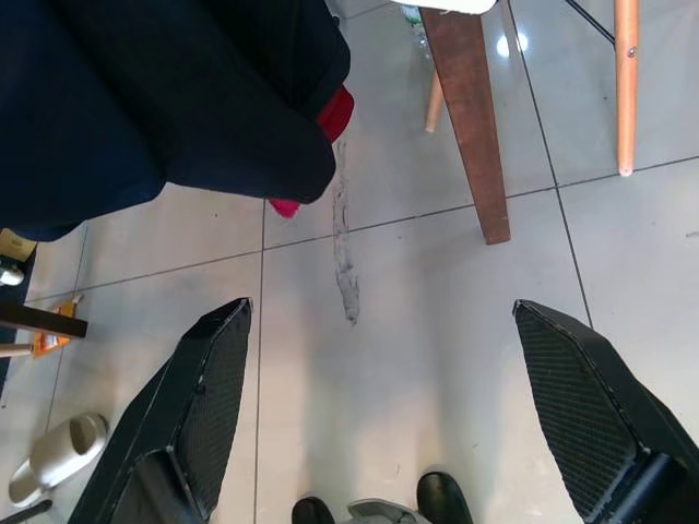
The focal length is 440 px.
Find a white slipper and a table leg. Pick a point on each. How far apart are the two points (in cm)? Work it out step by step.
White slipper: pixel (73, 442), depth ≈ 90.7 cm
Table leg: pixel (454, 33), depth ≈ 30.8 cm
Difference in the image plane ≈ 84.9 cm
Depth difference = 90.7 - 30.8 = 59.9 cm
Total distance = sqrt(difference in the image plane^2 + depth difference^2) = sqrt(84.9^2 + 59.9^2) = 103.9 cm
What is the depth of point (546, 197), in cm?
74.3
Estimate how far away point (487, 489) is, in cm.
63.0
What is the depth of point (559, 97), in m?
0.799
